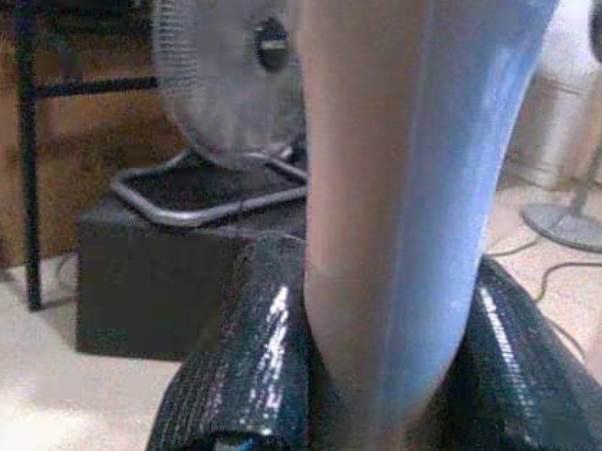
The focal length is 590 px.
What depth would a depth sensor at the camera report for the spot at (438, 333) in cm? Number only.
6.4
Find the distance between the spot at (365, 438) and the camera. Answer in cm. Number only.
7.2
Tell me the distance between the spot at (438, 333) and the spot at (408, 351). Answer in cm. Number only.
0.4
For this image, is the spot at (19, 48) less than 200 centimeters away from the camera?
Yes.
Need to know if the spot at (408, 351) is further from the camera than the spot at (190, 127).
No.
Check whether the distance from the camera to the spot at (2, 49) is below 200 centimeters.
Yes.
